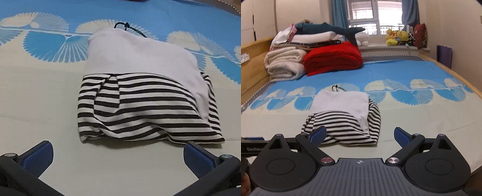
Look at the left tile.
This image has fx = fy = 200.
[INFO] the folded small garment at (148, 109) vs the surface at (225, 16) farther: surface at (225, 16)
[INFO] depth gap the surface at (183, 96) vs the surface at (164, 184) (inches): 2.3
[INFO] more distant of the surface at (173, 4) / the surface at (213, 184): surface at (173, 4)
